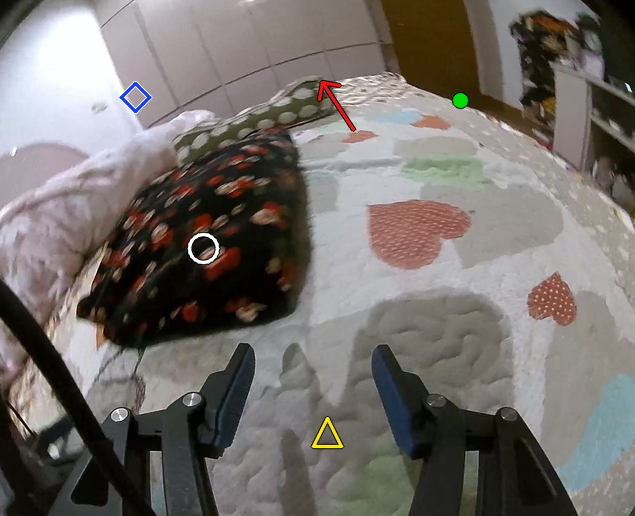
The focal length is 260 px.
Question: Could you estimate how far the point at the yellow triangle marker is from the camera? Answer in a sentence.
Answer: Its depth is about 0.116 meters.

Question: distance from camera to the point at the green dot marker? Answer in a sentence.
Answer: That's 2.224 meters.

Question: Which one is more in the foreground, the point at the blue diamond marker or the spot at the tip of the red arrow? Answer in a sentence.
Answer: That would be the spot at the tip of the red arrow.

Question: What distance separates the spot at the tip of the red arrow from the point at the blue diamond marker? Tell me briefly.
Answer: Just about 2.202 meters.

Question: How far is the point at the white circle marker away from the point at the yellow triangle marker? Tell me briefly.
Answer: Straight line: 0.132 meters.

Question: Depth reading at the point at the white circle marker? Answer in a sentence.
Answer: The camera is 0.154 meters from the point at the white circle marker.

